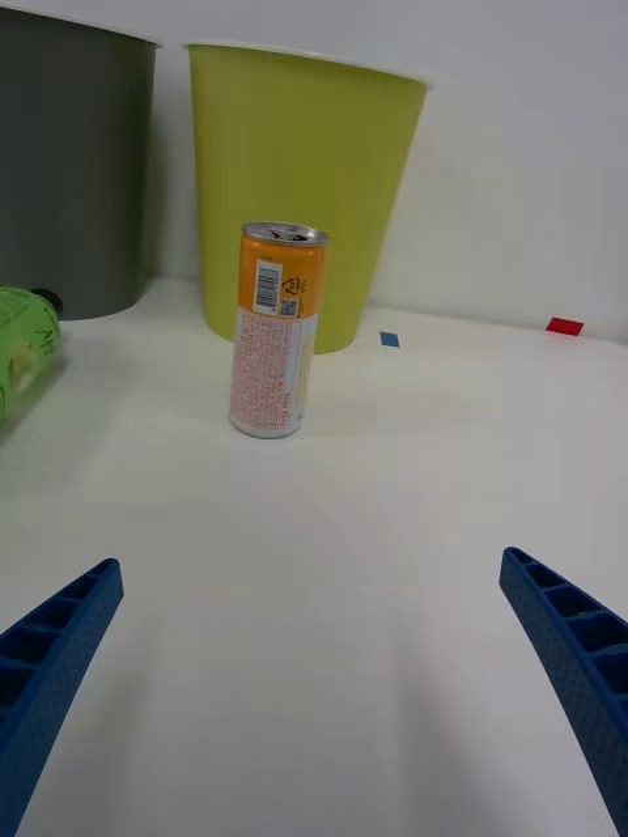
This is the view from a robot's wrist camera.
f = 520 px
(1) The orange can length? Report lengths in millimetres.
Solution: Probably 137 millimeters.
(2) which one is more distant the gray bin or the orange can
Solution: I'd go with the gray bin.
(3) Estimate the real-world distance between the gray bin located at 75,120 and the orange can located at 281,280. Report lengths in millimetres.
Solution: Roughly 242 millimeters in a straight line.
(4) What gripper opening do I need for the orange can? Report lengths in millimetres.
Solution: It's about 48 millimeters across.
